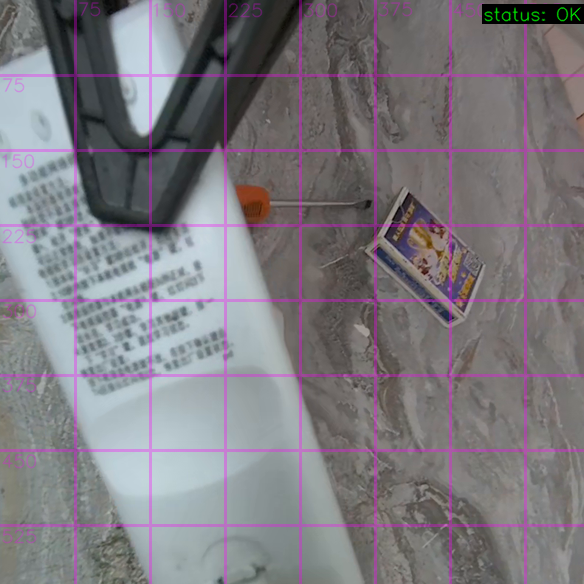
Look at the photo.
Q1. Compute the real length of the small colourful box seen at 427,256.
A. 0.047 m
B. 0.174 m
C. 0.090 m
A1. C.

